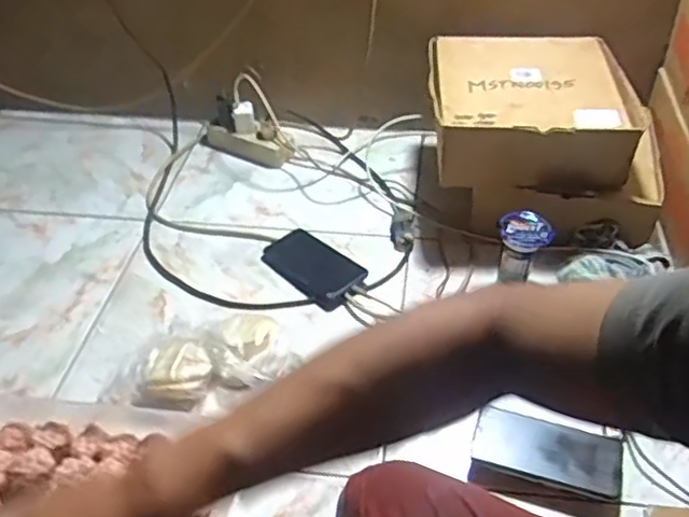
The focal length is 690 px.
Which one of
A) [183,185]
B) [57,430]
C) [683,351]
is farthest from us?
[183,185]

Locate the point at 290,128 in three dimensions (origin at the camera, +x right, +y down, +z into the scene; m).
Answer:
(-0.093, -0.224, 1.204)

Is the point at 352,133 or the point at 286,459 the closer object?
the point at 286,459

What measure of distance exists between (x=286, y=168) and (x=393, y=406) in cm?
77.5

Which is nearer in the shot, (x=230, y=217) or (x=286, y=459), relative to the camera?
(x=286, y=459)

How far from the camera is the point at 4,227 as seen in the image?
3.521ft

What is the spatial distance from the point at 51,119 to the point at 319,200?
55.6 cm

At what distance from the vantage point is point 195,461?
0.383m

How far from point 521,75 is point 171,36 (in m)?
0.609

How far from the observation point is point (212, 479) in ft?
1.270

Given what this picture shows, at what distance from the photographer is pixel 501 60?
0.992m

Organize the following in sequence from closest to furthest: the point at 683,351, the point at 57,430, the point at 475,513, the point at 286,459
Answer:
the point at 683,351 → the point at 286,459 → the point at 475,513 → the point at 57,430

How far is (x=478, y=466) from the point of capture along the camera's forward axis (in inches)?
28.25

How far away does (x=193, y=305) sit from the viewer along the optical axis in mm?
932

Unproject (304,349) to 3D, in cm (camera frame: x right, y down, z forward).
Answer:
(-5.0, 11.4, 87.7)

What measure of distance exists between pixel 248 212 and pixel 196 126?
0.829 feet

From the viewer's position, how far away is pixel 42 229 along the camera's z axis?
3.515 feet

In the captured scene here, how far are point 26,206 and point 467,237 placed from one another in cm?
68.3

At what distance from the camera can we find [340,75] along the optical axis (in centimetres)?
116.2

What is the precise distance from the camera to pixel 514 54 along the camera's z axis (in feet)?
3.286

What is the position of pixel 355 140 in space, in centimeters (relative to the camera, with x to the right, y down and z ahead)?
(2.0, -20.4, 119.9)

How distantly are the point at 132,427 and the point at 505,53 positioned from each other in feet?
2.317

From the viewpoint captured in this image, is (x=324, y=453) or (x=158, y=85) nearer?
(x=324, y=453)
